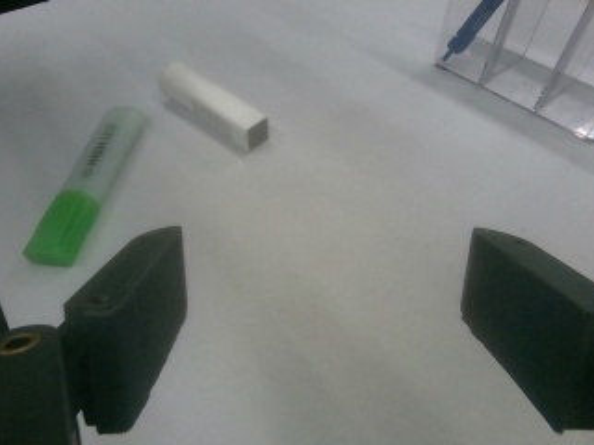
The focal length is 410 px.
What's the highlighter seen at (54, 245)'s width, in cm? 2.4 centimeters
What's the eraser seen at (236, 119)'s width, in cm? 2.3 centimeters
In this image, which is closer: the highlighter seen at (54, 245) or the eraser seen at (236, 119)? The highlighter
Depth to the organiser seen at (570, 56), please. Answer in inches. 9.0 inches
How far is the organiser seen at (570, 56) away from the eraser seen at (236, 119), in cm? 19.7 centimeters
